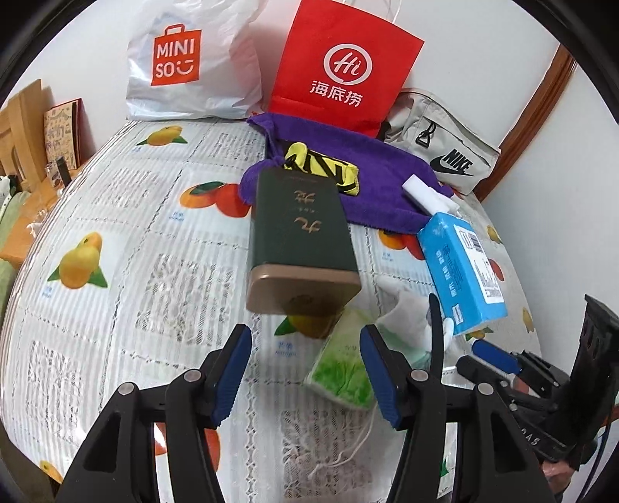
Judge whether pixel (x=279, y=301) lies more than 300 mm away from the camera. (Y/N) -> N.
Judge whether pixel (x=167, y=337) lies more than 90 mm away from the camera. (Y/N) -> Y.
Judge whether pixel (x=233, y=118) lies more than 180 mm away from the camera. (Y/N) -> Y.
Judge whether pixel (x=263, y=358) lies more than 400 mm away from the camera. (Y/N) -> N.
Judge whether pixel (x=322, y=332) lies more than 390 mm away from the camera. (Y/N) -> N.
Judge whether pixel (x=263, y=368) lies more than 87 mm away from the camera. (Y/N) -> Y.
